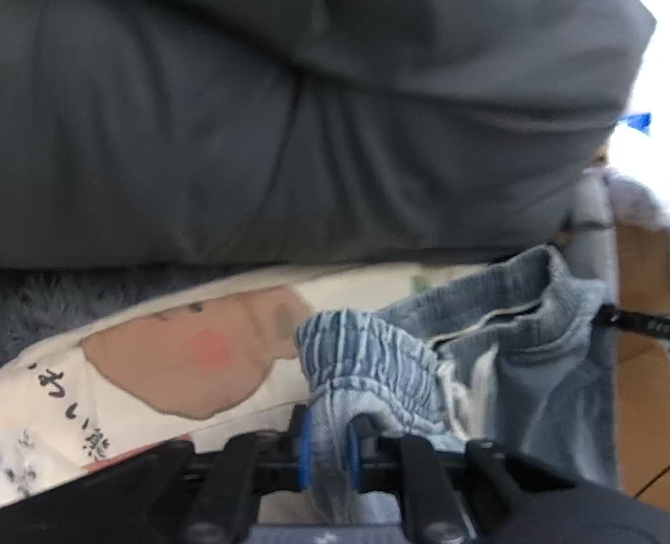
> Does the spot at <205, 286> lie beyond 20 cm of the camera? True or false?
True
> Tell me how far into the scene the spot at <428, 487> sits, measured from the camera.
Approximately 6.9 cm
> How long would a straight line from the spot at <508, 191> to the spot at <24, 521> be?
Approximately 42.8 cm
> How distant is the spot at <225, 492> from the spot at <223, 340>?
Approximately 23.9 cm
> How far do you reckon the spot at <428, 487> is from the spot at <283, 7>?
Approximately 18.6 cm
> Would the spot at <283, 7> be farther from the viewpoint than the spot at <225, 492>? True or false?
True
